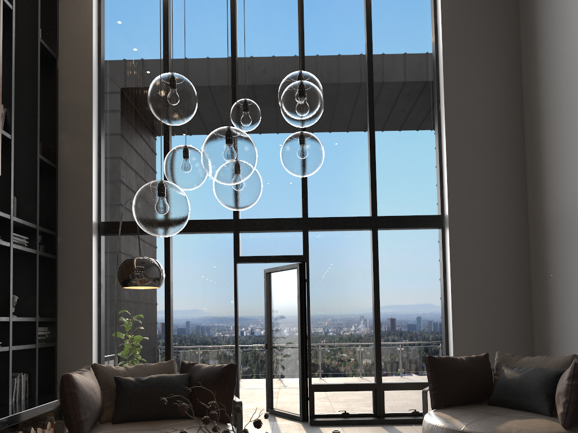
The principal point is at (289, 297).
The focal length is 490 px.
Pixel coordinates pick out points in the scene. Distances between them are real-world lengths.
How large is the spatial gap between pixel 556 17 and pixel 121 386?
18.9 ft

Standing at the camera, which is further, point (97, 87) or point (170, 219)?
point (97, 87)

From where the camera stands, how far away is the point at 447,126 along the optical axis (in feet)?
19.6

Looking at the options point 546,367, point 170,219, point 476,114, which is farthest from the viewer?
point 476,114

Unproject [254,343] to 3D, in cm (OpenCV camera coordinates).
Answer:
(-166, 221, 2356)

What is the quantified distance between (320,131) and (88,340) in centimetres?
385

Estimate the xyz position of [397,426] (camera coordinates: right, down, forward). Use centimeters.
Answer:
(125, 150, 571)

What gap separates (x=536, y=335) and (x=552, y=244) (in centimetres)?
109

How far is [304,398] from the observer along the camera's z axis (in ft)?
20.0

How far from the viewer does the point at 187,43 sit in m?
6.34

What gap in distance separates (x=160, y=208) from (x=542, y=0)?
18.7 feet

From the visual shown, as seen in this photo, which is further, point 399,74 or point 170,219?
point 399,74

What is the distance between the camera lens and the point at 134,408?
13.6ft

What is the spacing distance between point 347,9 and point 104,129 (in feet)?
11.4

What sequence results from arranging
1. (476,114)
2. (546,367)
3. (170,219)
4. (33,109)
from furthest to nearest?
(476,114) → (33,109) → (546,367) → (170,219)

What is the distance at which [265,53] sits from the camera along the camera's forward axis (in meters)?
6.32

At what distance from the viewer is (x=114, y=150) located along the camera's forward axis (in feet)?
20.6

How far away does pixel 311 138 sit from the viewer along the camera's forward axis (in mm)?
2572

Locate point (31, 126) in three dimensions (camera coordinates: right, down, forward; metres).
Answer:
(-2.87, -1.91, 5.52)

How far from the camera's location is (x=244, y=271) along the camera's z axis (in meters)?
23.8

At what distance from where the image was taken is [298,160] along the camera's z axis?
257 centimetres

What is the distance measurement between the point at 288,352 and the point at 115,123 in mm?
3665
